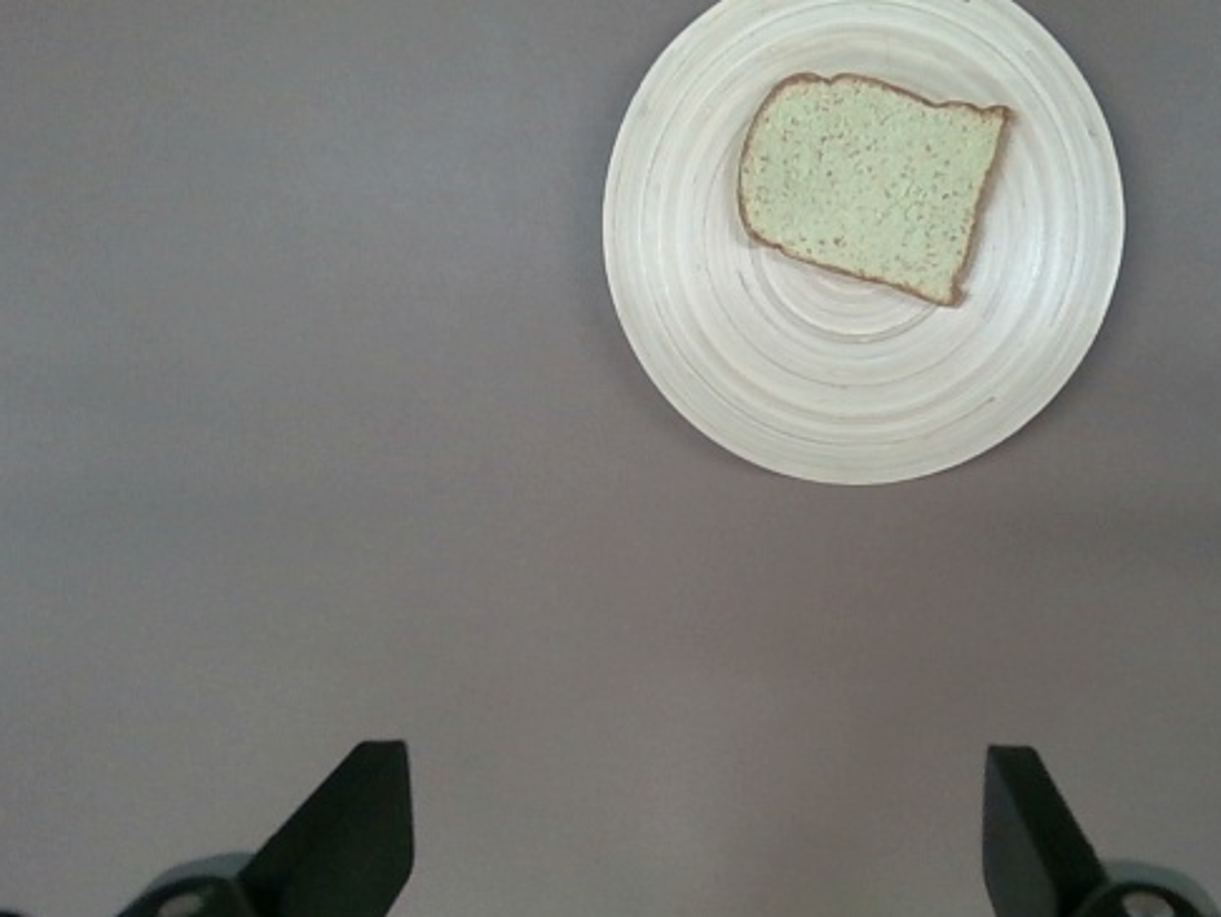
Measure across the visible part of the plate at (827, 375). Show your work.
Real size: about 29.9 cm
Opposite edges: (604, 219), (1121, 219)
Size in the image = 1121 - 604 = 517 px
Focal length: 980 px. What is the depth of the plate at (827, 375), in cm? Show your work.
Distance from the camera = focal length * real size / size in the image = 980 * 29.9 / 517 = 56.7 cm
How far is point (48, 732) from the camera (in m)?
0.727
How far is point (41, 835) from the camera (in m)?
0.744
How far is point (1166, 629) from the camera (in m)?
0.626
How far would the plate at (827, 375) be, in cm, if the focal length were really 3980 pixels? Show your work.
Distance from the camera = focal length * real size / size in the image = 3980 * 29.9 / 517 = 230.2 cm
